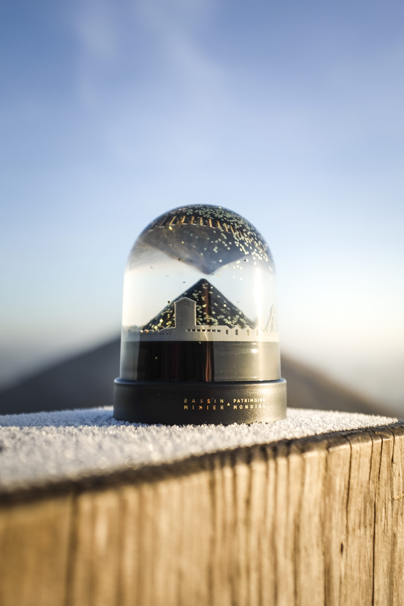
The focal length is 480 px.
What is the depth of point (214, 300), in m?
0.184
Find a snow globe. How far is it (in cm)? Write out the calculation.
Location: (199, 323)
Endpoints: (199, 423), (201, 205)
Span in the image = √((201 − 199)² + (423 − 205)²) = 218 px
Physical span ≈ 8.5 cm
Depth = focal length × physical span / span in the image = 480 × 8.5 / 218 = 18.7 cm
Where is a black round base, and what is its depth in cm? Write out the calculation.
Location: (198, 402)
Endpoints: (114, 403), (286, 402)
Span in the image = √((286 − 114)² + (403 − 402)²) = 172 px
Physical span ≈ 6.3 cm
Depth = focal length × physical span / span in the image = 480 × 6.3 / 172 = 17.6 cm
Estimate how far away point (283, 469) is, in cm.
12.7
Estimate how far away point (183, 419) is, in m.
0.172
